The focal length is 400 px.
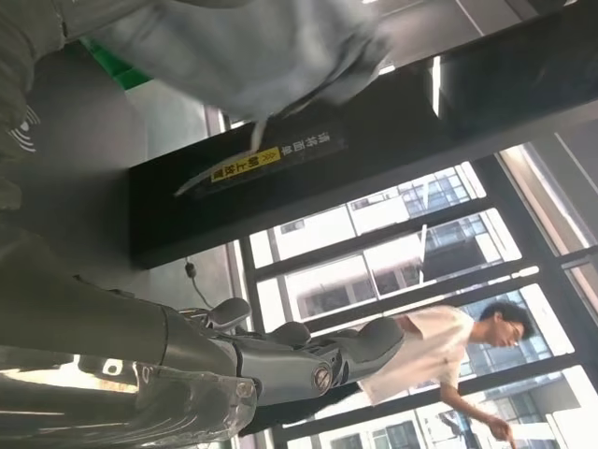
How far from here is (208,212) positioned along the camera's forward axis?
0.473m

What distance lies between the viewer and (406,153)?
443 mm

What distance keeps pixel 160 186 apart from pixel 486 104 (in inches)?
15.69

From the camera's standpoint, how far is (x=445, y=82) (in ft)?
1.548

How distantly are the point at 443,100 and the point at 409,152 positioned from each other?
78 millimetres

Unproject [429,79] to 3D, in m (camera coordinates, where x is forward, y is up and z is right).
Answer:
(0.478, 0.172, 0.154)

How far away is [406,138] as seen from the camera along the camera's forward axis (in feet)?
1.479

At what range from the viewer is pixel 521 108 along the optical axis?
0.437m

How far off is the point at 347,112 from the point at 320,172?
0.282 ft

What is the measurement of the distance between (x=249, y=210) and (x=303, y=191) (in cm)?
6.4

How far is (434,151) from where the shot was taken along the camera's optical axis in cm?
43.8

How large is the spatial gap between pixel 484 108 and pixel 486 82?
35 mm

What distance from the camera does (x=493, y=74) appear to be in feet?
1.511

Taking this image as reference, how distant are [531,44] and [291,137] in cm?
29.7

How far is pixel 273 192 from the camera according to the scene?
1.520 feet

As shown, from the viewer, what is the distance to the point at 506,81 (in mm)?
453

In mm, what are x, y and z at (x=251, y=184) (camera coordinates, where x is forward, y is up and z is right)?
(475, 47, -56)

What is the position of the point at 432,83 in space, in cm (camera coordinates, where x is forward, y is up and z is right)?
(47.5, 16.5, 15.6)
